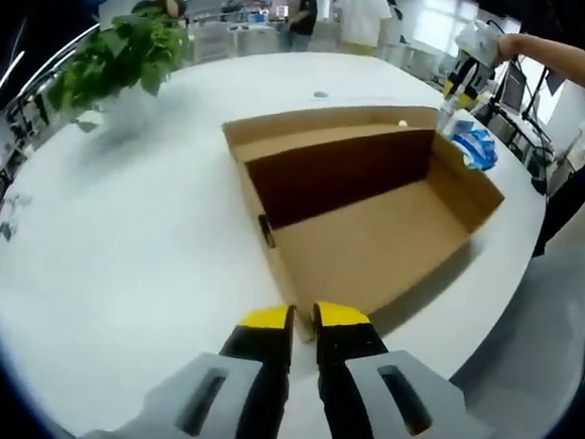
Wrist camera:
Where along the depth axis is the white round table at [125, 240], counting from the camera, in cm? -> 22.6 cm
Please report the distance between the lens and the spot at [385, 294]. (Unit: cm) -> 20.2 cm
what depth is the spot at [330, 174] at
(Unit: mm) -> 238 mm
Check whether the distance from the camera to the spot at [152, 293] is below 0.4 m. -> yes
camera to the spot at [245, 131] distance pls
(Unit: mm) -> 309 mm
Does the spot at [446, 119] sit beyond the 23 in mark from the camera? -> no
